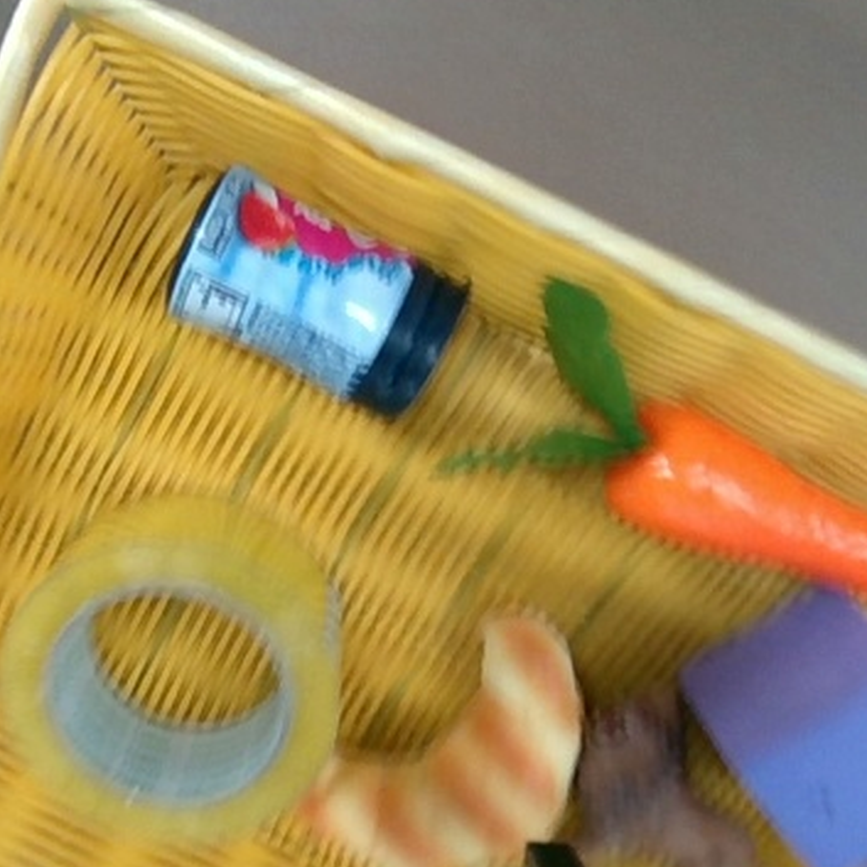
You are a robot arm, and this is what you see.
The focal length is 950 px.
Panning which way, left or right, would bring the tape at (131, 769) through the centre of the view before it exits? left
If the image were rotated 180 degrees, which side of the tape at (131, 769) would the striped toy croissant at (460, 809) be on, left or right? left
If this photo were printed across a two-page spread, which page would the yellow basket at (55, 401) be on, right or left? left
